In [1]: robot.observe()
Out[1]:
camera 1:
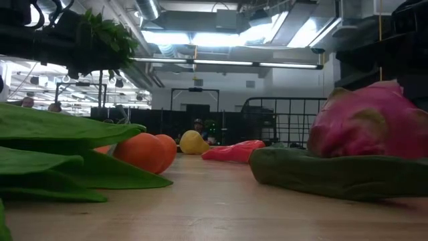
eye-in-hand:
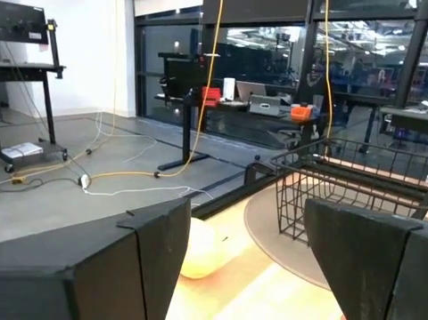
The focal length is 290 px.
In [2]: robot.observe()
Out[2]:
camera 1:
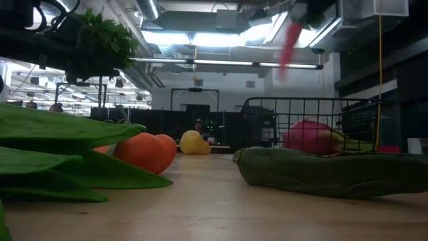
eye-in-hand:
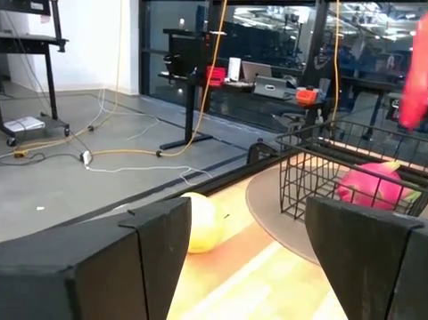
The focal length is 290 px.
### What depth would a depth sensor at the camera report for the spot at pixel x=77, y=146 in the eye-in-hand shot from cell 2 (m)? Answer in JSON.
{"result_m": 3.02}

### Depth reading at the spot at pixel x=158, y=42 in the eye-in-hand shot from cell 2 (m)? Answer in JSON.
{"result_m": 4.77}

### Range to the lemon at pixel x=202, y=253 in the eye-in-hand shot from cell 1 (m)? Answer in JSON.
{"result_m": 0.38}

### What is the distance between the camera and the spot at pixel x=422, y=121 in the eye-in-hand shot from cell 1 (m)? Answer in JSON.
{"result_m": 1.06}

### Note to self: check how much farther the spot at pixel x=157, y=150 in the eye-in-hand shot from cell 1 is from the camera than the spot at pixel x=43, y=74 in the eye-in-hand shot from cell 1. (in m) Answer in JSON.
{"result_m": 0.65}

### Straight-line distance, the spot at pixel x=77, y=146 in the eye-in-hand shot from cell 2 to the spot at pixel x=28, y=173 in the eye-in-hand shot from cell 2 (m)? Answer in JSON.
{"result_m": 0.69}

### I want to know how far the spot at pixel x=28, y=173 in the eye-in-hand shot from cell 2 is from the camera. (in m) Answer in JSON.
{"result_m": 2.38}

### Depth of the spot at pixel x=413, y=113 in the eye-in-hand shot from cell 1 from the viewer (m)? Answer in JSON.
{"result_m": 1.09}

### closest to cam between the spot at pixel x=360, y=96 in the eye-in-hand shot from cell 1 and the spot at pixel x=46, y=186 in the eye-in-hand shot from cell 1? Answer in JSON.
{"result": "spot at pixel x=46, y=186 in the eye-in-hand shot from cell 1"}

